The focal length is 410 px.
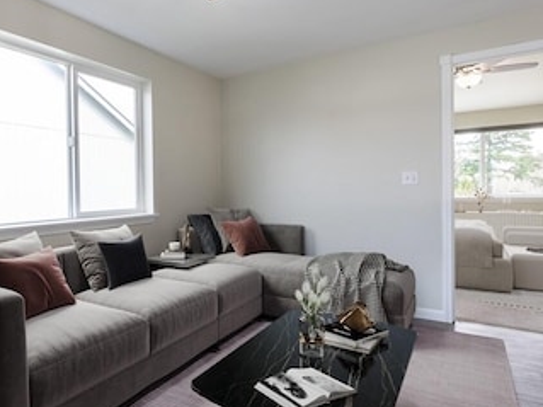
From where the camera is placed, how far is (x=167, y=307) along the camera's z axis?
232cm

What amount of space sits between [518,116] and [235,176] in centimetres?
522

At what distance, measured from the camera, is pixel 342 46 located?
4193 mm

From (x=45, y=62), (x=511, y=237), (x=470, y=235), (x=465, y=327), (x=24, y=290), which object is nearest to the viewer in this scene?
(x=24, y=290)

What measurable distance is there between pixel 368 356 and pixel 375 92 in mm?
2825

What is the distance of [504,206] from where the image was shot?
777cm

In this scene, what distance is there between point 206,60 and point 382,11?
1.70 m

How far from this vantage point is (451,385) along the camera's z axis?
270cm

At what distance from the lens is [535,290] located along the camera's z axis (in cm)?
519

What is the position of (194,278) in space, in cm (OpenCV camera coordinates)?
(-60, 55, 294)

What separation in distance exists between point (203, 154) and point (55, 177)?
6.39 ft

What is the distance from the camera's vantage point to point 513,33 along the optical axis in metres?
3.73

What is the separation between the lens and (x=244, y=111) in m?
4.80

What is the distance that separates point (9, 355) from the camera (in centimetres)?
138

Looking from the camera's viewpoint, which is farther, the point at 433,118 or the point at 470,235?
the point at 470,235

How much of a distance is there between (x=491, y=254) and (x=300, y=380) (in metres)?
4.07

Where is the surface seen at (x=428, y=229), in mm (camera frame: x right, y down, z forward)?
(1279, 216, 4020)

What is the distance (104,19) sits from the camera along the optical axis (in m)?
2.94

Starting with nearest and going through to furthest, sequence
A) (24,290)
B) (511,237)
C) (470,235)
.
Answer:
(24,290) → (470,235) → (511,237)

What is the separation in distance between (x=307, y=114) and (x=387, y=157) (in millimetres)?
908

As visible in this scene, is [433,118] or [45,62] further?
[433,118]

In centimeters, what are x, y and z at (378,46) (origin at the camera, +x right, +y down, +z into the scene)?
(92, -149, 416)
